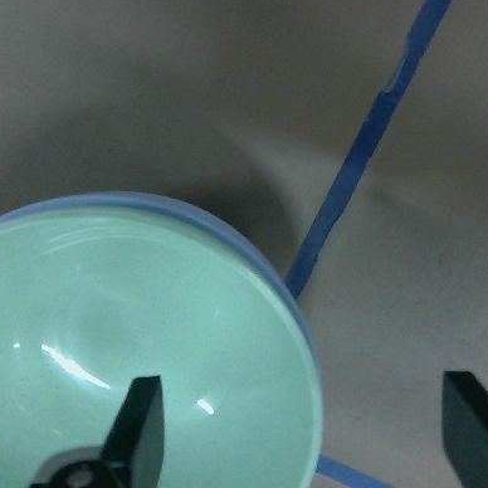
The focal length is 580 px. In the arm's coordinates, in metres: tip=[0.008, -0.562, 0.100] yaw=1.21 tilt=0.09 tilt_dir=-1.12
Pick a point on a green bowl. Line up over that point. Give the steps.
Green bowl: at (13, 349)
Where the gripper would land: (299, 340)
Gap right in the picture ≈ -0.122 m
Gap up in the picture ≈ -0.025 m
Picture right, in the arm's axes = (cos(yaw), sin(yaw)) = (cos(1.21), sin(1.21)) = (0.353, 0.936)
Picture up, in the arm's axes = (-sin(yaw), cos(yaw)) = (-0.936, 0.353)
Move = gap right · picture right + gap up · picture up = -0.122 · (0.353, 0.936) + (-0.025) · (-0.936, 0.353) = (-0.020, -0.123) m
Target = tip + move = (0.008, -0.562) + (-0.020, -0.123) = (-0.012, -0.685) m
Distance to move = √((-0.020)² + (-0.123)²) = 0.125 m
Already lined up (within 0.02 m)? 0.125 ≥ 0.02, so no
